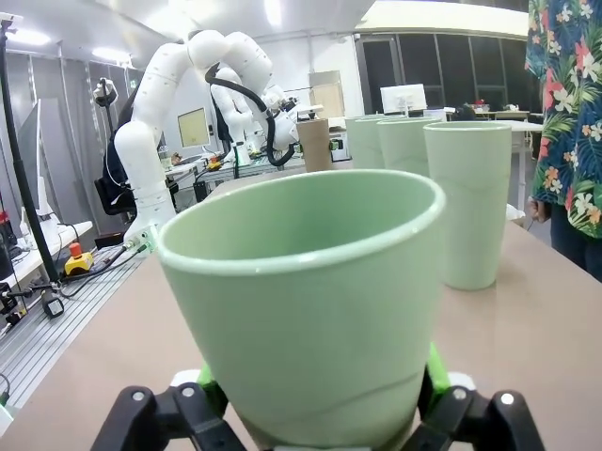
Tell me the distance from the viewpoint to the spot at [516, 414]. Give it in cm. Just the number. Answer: 7.0
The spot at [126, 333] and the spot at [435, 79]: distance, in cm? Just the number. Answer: 621.1
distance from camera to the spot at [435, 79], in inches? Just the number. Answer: 203.7
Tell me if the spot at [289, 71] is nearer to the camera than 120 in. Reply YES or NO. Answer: NO
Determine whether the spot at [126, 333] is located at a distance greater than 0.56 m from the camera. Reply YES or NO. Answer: NO
